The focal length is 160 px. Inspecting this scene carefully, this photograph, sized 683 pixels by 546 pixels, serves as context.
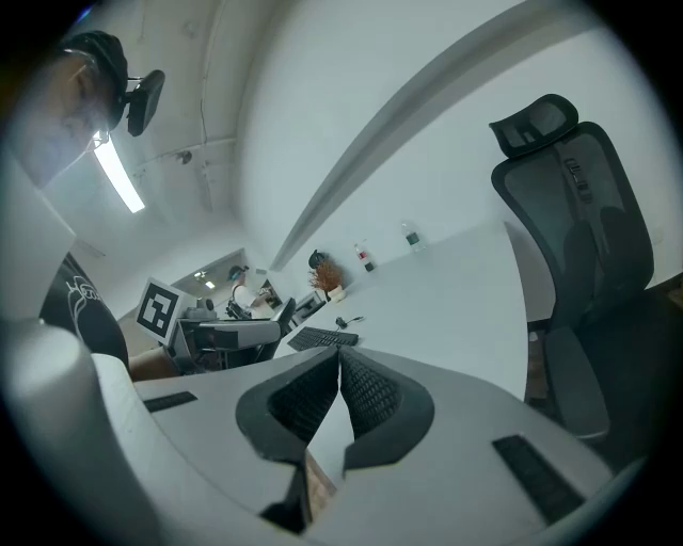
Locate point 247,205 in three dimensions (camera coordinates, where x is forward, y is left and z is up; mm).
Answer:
(2222, 1461, 1030)

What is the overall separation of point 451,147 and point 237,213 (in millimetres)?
3408

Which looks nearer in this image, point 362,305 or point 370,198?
point 362,305

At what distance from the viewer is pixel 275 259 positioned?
2452 millimetres

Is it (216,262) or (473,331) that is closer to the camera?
(473,331)

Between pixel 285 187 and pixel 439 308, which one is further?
pixel 285 187

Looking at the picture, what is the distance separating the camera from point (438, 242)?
83.7cm

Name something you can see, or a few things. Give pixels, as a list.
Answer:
- black mesh office chair [582,235]

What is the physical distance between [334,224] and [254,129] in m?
1.345

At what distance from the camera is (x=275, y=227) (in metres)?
1.859

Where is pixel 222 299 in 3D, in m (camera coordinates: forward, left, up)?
(3.503, 2.961, -0.710)

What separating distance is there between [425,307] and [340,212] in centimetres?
106.1

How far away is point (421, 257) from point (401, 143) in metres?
0.628

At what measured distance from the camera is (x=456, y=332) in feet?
0.830

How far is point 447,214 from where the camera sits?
0.741 m

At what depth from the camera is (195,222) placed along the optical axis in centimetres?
243.0

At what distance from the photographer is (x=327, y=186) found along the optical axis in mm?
1122

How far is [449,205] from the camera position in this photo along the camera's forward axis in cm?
71.0
